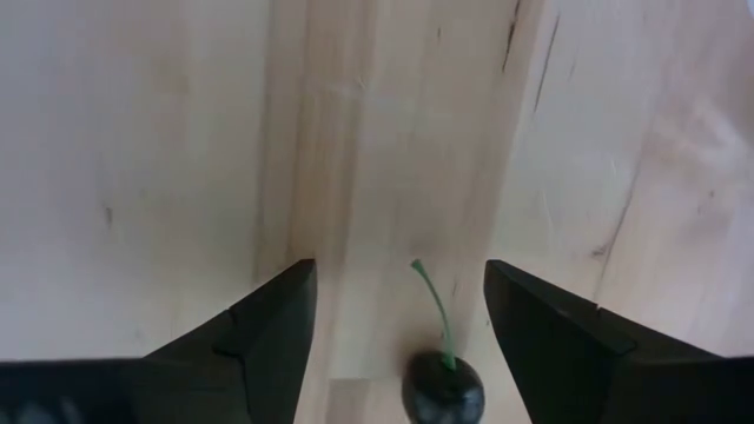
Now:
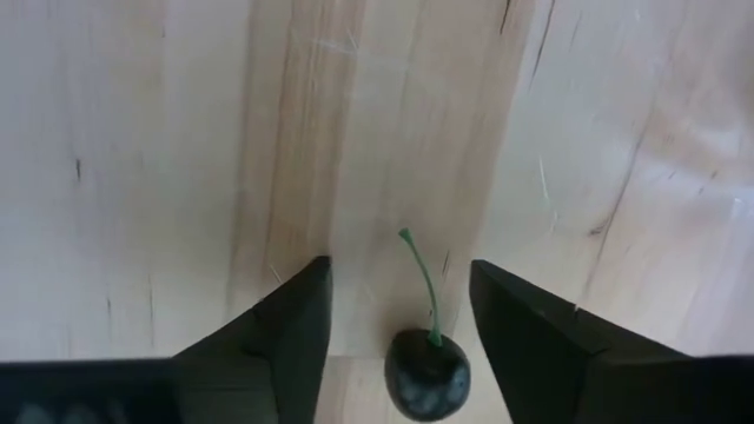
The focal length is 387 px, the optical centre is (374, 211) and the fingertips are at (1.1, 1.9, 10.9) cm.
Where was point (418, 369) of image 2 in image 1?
[434, 391]
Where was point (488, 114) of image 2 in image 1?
[492, 147]
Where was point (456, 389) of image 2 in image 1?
[471, 409]
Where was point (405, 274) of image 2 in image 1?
[417, 298]
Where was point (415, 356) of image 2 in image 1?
[430, 378]
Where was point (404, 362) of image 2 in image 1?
[420, 384]
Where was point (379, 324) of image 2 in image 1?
[395, 347]
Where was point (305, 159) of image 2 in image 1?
[326, 192]
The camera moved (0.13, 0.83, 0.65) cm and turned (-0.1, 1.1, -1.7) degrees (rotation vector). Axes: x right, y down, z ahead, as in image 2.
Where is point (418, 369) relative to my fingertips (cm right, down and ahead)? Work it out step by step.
Match in image 1: (434, 391)
Lens distortion: small
Corrected for the turn = (434, 391) rotated by (0.1, -1.1, 1.7) degrees = (421, 391)
Parallax in y = 391 − 369 = 22 px
Pixels from centre = 391 − 211 = 180 px
Depth = (focal length × move down − pixels from centre × move ahead) ÷ parallax = (387 × 0.83 − 180 × 0.65) ÷ 22 = (321.21 − 117) ÷ 22 = 204.21 ÷ 22 = 9.3 cm
Right of the camera = (x − centre x) × depth ÷ focal length = (418 − 374) × 9.3 ÷ 387 = 1.1 cm
Down from the camera = (y − centre y) × depth ÷ focal length = (369 − 211) × 9.3 ÷ 387 = 3.8 cm
From the fingertips = (right, down, depth) − fingertips = (1.1, 3.8, 9.3) − (1.1, 1.9, 10.9) = (0.0, 1.9, -1.6) cm
Between the fingers? maybe
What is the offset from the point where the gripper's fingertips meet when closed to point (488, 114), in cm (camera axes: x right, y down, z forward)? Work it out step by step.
Match in image 1: (492, 147)
Lens distortion: small
Corrected for the turn = (492, 147) rotated by (0.1, -1.1, 1.7) degrees = (486, 150)
Parallax in y = 150 − 114 = 36 px
Pixels from centre = 150 − 211 = -61 px
Depth = (focal length × move down − pixels from centre × move ahead) ÷ parallax = (387 × 0.83 − (-61) × 0.65) ÷ 36 = (321.21 − (-39.65)) ÷ 36 = 360.86 ÷ 36 = 10.0 cm
Right of the camera = (x − centre x) × depth ÷ focal length = (488 − 374) × 10.0 ÷ 387 = 2.9 cm
Down from the camera = (y − centre y) × depth ÷ focal length = (114 − 211) × 10.0 ÷ 387 = -2.5 cm
From the fingertips = (right, down, depth) − fingertips = (2.9, -2.5, 10.0) − (1.1, 1.9, 10.9) = (1.8, -4.4, -0.9) cm
Between the fingers? no
